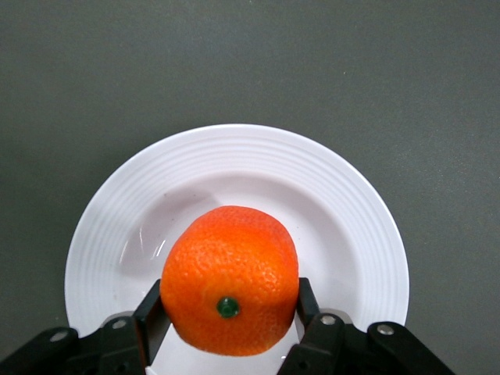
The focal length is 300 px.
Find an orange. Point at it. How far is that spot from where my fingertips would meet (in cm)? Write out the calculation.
Where the fingertips would meet: pixel (233, 305), depth ≈ 16.4 cm
Orange: pixel (228, 291), depth ≈ 11.9 cm
Forward = object depth - fingertip depth = 11.9 - 16.4 = -4.5 cm
Right of the fingertips ≈ 0.1 cm
Down from the fingertips ≈ -2.3 cm
Total distance = sqrt(forward^2 + right^2 + down^2) = sqrt((-4.5)^2 + 0.1^2 + (-2.3)^2) = 5.1 cm
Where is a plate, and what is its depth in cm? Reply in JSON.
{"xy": [344, 211], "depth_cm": 19.5}
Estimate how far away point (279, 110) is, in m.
0.212
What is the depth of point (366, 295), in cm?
20.4
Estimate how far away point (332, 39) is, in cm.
20.7
